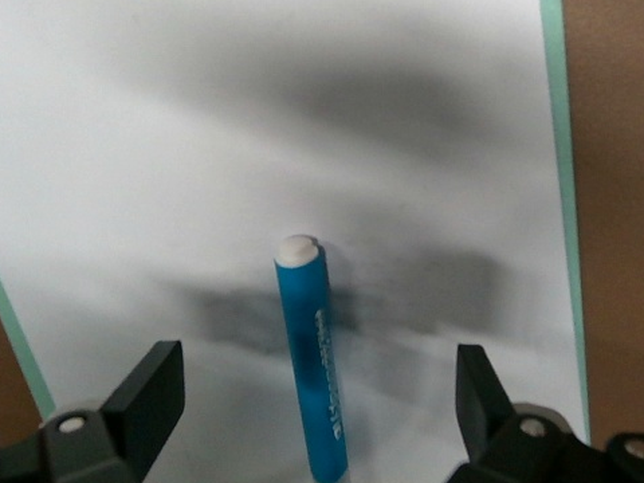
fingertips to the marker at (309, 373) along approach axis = 2 cm
